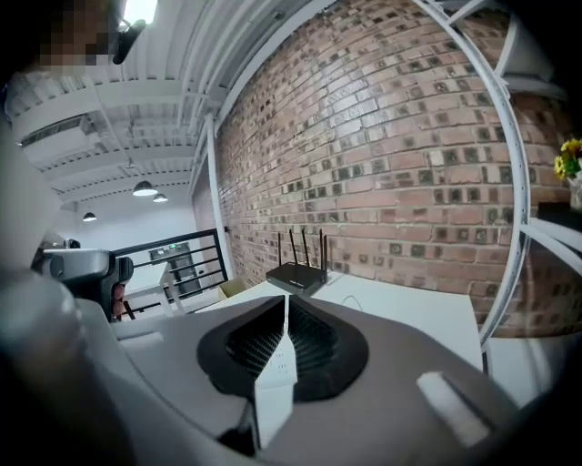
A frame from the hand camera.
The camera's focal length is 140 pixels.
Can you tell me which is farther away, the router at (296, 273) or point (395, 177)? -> router at (296, 273)
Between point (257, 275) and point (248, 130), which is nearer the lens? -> point (248, 130)
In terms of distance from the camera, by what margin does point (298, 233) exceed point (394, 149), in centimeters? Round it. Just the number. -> 42
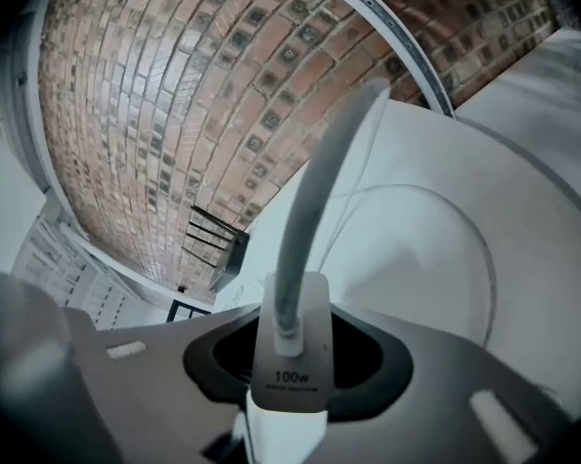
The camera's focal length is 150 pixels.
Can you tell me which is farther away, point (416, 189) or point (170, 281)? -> point (170, 281)
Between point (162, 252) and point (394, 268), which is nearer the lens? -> point (394, 268)
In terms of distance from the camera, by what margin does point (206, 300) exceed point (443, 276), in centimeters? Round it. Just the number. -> 143
